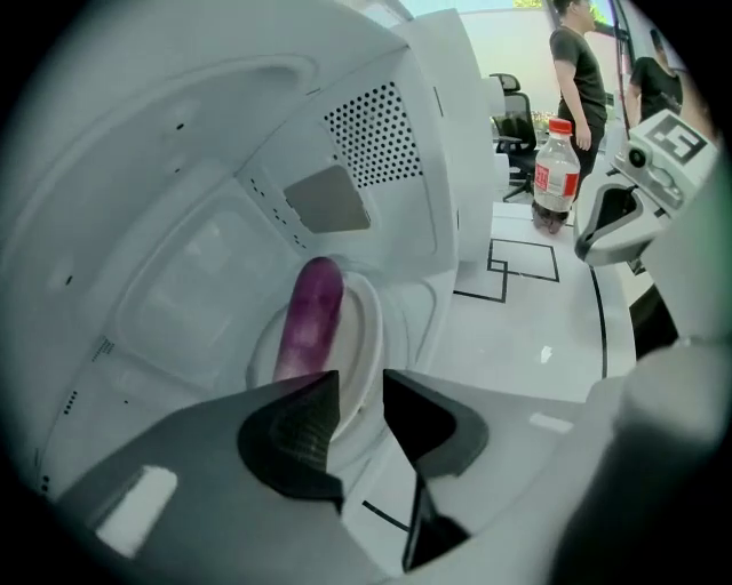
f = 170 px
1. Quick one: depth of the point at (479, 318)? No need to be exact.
7 in
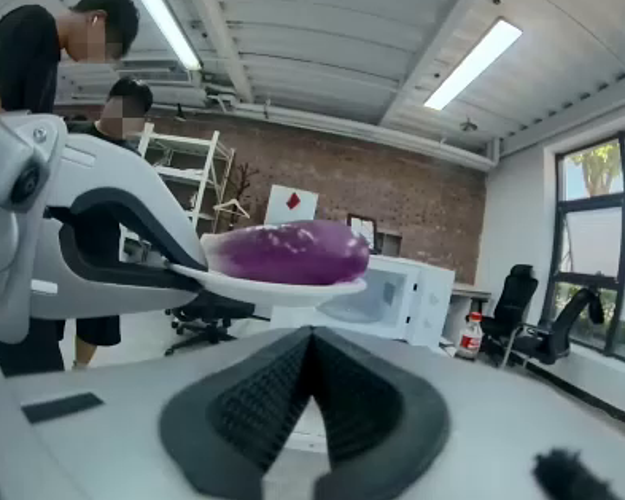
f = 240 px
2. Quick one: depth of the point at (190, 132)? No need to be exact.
112 in
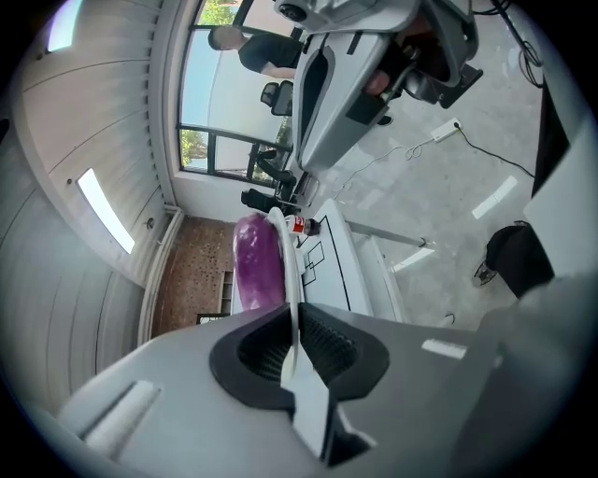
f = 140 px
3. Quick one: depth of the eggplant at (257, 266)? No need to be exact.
5 in
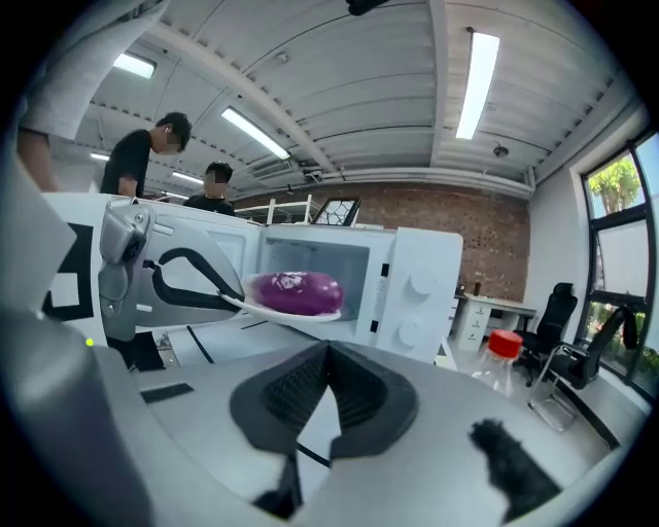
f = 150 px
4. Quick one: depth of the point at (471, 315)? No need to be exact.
67 in
